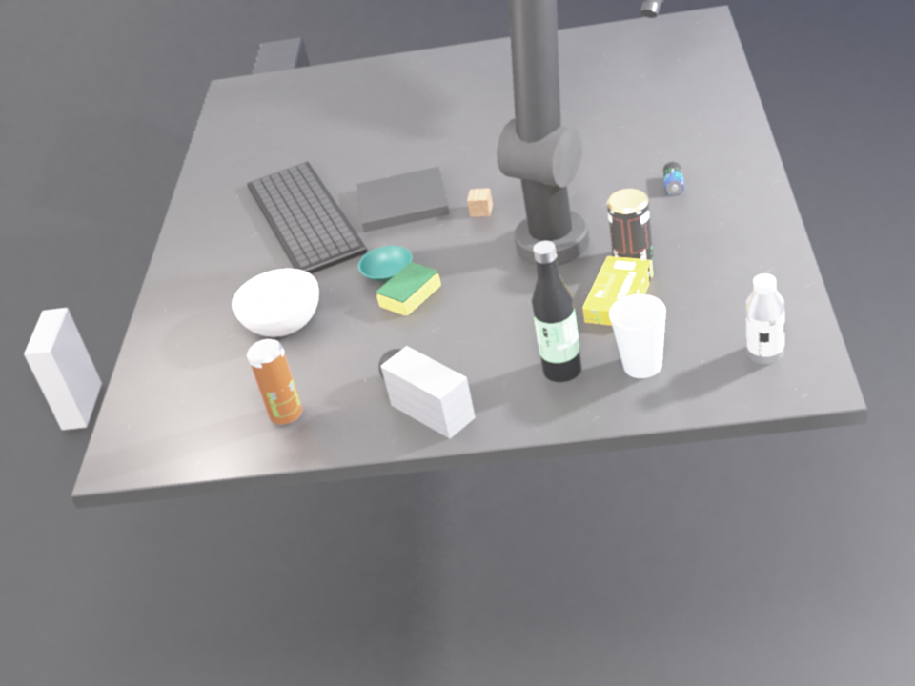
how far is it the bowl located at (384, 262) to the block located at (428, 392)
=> 0.46 m.
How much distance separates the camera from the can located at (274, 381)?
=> 1.90 m.
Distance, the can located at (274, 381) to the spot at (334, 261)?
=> 0.42 m.
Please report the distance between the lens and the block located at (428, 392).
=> 1.84 m.
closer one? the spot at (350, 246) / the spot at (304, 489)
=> The spot at (350, 246).
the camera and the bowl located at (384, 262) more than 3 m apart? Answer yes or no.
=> No.
